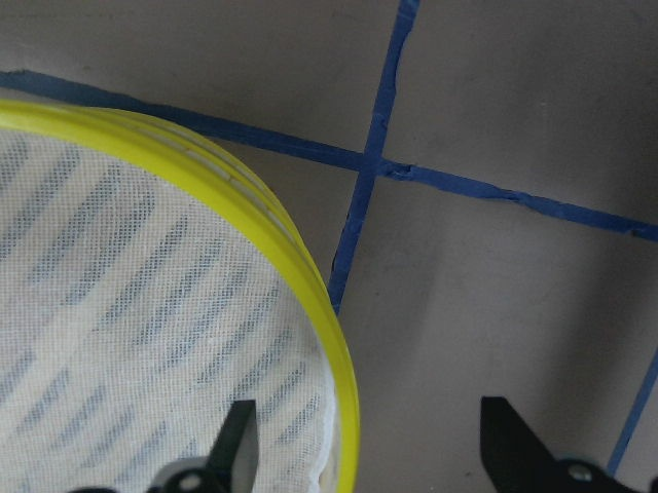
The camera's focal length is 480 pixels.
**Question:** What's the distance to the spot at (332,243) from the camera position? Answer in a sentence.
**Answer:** The depth is 26.9 centimetres.

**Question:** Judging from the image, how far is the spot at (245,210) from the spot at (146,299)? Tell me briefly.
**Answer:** Straight line: 6.3 centimetres.

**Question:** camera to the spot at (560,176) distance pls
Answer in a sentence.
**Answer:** I'd estimate 28.1 centimetres.

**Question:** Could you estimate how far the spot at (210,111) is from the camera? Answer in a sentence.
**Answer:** I'd say 24.1 centimetres.

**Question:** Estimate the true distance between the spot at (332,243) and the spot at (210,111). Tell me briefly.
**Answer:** Roughly 9.5 centimetres in a straight line.

